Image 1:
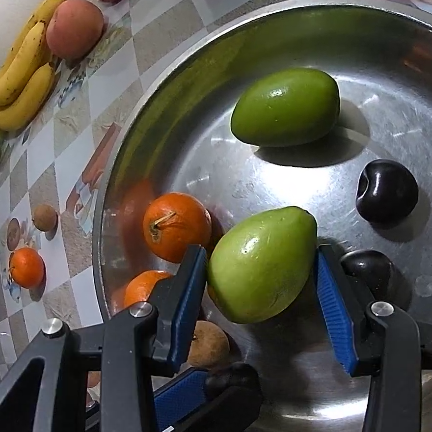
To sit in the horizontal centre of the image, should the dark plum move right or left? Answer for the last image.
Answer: left
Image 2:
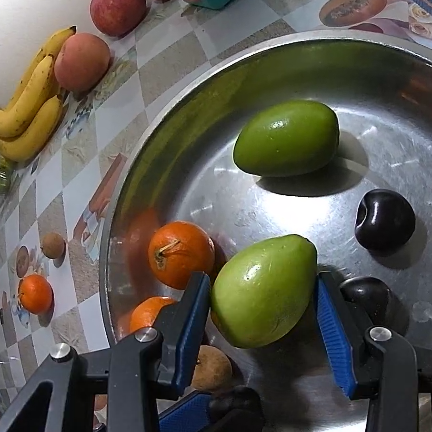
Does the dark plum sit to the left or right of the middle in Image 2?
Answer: right
